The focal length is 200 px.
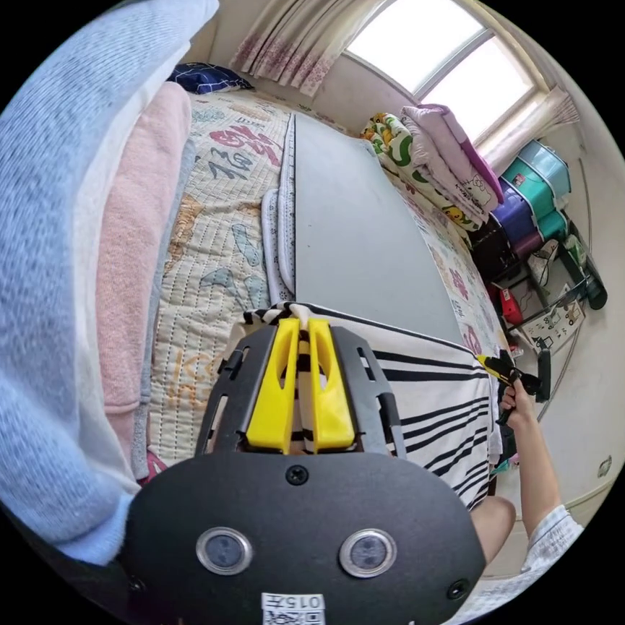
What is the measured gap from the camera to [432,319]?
423mm

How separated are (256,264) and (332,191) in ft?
1.029

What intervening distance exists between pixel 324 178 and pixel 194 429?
0.575 m

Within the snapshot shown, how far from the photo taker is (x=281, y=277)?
0.270 meters

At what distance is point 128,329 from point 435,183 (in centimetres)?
149.0

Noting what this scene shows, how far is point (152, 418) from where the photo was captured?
0.140 metres

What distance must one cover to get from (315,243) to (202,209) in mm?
189

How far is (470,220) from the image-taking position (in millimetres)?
1175

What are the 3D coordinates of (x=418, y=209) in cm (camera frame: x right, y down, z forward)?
(57.3, -55.0, 92.5)

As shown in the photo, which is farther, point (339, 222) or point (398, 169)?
point (398, 169)

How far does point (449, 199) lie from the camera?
1058 mm

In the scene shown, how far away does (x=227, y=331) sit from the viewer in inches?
8.38

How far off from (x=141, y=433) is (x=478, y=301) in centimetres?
122.6

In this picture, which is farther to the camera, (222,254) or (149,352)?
(222,254)

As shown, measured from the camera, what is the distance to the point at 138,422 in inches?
4.21

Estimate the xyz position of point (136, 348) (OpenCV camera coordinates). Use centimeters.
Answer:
(-10.7, 2.2, 9.3)

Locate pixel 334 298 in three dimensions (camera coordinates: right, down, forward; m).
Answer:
(0.032, -0.020, 0.284)

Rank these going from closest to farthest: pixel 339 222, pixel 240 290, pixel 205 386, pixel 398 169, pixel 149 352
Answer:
pixel 149 352 < pixel 205 386 < pixel 240 290 < pixel 339 222 < pixel 398 169

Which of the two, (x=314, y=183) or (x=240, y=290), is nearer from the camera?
(x=240, y=290)

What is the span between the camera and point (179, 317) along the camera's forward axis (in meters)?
0.188

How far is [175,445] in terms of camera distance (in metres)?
0.139

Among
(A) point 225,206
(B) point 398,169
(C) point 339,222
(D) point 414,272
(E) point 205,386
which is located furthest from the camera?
(B) point 398,169

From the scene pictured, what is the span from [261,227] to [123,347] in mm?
278
